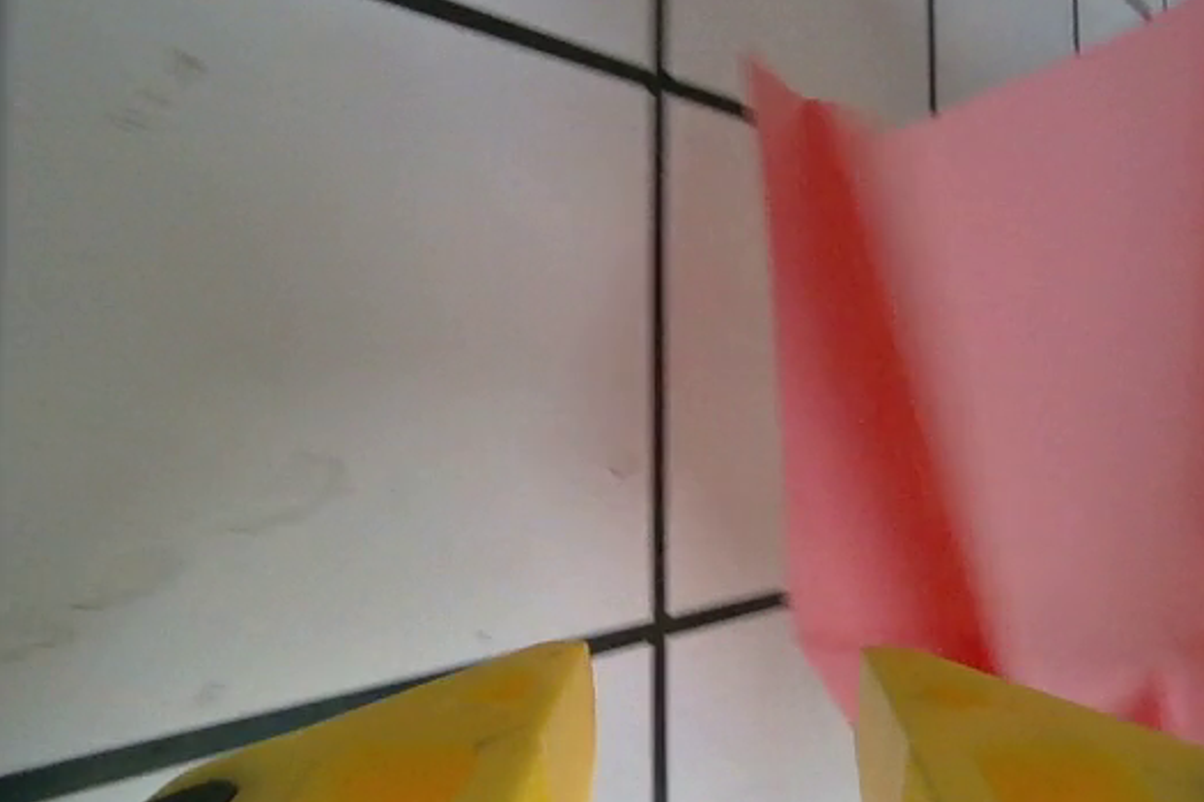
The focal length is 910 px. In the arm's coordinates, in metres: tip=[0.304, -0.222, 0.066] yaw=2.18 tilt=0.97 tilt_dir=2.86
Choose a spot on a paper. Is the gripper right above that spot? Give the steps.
Paper: at (1081, 332)
Where the gripper would land: (429, 617)
Error right in the image ≈ 0.072 m
Error up in the image ≈ 0.042 m
Image right, in the arm's axes = (cos(yaw), sin(yaw)) = (cos(2.18), sin(2.18)) = (-0.572, 0.820)
Image up, in the arm's axes = (-sin(yaw), cos(yaw)) = (-0.820, -0.572)
Move = error right × image right + error up × image up = 0.072 × (-0.572, 0.820) + 0.042 × (-0.820, -0.572) = (-0.076, 0.035) m
New position = tip + move = (0.304, -0.222) + (-0.076, 0.035) = (0.228, -0.187) m
Distance to move = √((-0.076)² + 0.035²) = 0.084 m
Lined up (within 0.02 m)? 0.084 ≥ 0.02, so no
